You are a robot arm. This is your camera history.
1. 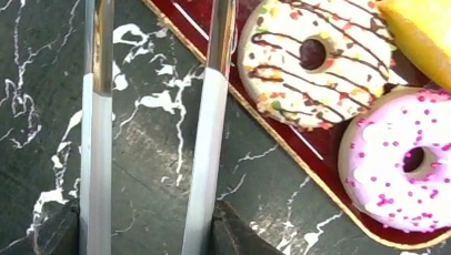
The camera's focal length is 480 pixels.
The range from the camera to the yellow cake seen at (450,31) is 19.8 cm.
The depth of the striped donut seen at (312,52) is 24.5 cm.
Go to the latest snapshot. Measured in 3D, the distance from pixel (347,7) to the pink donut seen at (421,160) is 9.0 cm.
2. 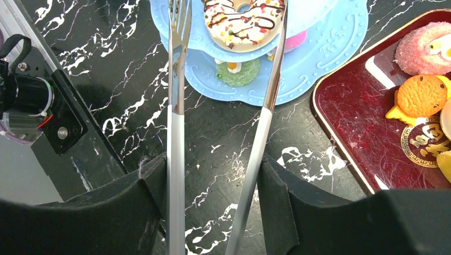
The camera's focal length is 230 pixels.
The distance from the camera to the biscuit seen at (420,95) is 22.9 cm.
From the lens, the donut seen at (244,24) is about 17.7 cm away.
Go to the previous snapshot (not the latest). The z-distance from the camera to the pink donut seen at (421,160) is 25.4 cm.
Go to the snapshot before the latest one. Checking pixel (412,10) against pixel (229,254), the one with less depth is pixel (229,254).
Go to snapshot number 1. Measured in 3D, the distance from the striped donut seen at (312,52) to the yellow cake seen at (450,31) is 6.5 cm.
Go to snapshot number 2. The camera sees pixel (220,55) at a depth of 20.0 cm.
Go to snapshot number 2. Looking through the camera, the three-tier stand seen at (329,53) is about 26.6 cm away.
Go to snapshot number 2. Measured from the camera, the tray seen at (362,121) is 26.3 cm away.
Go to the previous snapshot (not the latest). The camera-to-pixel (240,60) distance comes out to 23.2 cm.
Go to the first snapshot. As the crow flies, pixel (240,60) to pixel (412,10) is 7.5 cm.
